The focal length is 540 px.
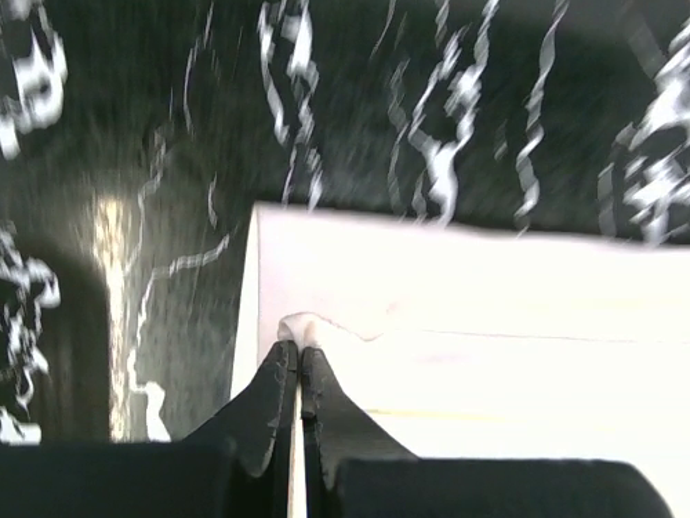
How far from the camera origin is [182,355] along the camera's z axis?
214 mm

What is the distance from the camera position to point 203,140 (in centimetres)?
19.7

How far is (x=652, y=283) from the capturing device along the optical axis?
0.238 metres

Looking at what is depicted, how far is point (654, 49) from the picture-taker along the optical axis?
8.88 inches

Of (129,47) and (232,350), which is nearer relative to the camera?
(129,47)

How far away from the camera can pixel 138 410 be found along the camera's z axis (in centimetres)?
21.5

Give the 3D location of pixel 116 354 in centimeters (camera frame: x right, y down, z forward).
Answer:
(-9.2, 3.8, 20.8)

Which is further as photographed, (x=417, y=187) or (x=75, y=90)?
(x=417, y=187)

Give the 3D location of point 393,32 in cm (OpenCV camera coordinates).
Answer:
(1.8, -8.3, 20.3)

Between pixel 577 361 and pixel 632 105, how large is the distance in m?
0.107

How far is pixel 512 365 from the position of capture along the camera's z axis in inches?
8.78

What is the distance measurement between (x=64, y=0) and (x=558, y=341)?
0.737ft

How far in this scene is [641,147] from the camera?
9.22 inches

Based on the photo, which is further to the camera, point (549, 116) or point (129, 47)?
point (549, 116)

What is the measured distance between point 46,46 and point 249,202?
0.087m

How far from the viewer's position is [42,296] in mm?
197

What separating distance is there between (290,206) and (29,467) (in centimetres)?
18.2

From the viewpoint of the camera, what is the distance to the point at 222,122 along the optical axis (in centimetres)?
19.8

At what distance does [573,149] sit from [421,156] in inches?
2.54

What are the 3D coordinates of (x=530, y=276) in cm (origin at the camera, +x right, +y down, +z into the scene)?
(7.6, 0.8, 22.6)

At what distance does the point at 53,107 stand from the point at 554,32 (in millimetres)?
188
